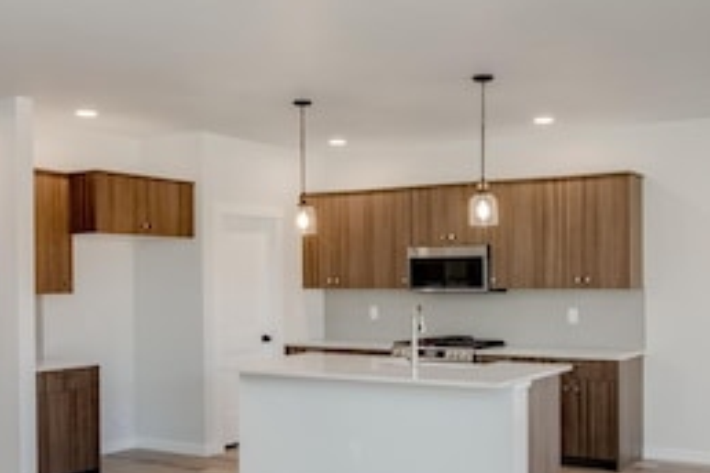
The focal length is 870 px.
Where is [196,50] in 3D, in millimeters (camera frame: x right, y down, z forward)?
(-831, -976, 4738)

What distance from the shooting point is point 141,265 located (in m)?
7.59

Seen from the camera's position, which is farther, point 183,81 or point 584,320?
point 584,320

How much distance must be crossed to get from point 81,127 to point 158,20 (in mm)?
3243

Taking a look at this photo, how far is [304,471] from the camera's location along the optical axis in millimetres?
5561

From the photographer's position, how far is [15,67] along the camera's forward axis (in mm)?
5103

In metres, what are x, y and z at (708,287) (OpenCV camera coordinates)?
(2.70, 0.39, 6.51)

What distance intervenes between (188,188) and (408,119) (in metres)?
1.93

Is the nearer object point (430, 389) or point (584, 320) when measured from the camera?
point (430, 389)

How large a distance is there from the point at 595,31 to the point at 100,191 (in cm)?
395

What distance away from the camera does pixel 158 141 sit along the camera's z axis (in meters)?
7.60

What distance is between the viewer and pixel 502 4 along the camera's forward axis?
12.8 feet

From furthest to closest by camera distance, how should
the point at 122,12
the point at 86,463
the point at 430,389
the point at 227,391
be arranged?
the point at 227,391 → the point at 86,463 → the point at 430,389 → the point at 122,12

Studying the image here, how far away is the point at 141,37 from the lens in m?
4.49

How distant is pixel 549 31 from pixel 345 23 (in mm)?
1009

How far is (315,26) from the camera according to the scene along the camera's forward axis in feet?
14.0

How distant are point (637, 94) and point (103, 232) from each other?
3970 mm

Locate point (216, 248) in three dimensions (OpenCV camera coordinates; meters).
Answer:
(-1.15, 0.11, 7.33)

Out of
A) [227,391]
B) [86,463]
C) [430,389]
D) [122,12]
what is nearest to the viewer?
[122,12]

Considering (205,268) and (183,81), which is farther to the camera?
(205,268)

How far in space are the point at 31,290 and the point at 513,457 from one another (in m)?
3.30

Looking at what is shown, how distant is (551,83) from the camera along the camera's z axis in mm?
5465

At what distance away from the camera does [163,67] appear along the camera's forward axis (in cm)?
511
